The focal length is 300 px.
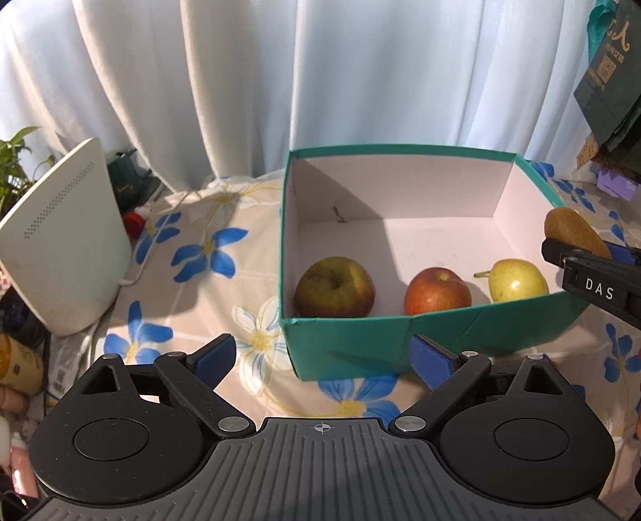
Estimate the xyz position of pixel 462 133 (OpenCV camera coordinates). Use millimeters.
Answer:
(272, -250, 489)

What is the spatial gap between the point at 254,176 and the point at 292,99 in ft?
0.49

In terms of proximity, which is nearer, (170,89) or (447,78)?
(170,89)

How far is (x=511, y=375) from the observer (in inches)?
2.89

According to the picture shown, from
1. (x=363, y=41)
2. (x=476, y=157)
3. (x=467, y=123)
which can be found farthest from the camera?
(x=467, y=123)

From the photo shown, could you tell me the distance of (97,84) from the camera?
32.1 cm

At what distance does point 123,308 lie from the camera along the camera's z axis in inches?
11.88

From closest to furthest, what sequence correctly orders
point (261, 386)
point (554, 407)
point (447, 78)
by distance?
point (554, 407)
point (261, 386)
point (447, 78)

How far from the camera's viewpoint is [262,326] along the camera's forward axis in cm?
28.5

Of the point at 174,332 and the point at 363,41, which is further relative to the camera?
the point at 363,41

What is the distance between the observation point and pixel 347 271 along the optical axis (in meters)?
0.25

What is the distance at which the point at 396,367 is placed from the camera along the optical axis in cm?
23.2

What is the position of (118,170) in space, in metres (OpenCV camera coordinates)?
(-0.333, -0.154, 0.392)

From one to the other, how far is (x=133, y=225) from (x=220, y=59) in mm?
268

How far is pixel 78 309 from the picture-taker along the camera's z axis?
0.881ft

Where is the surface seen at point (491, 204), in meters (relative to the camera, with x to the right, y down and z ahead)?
(0.234, -0.083, 0.359)

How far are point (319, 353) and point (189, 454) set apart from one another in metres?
0.15

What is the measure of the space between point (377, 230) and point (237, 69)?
29.6 cm

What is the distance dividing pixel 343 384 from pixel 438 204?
0.25 m

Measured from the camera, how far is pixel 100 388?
2.68 inches

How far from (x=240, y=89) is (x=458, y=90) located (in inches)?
14.14

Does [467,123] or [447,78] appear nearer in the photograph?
[447,78]

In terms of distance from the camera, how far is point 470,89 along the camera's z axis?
0.41 metres
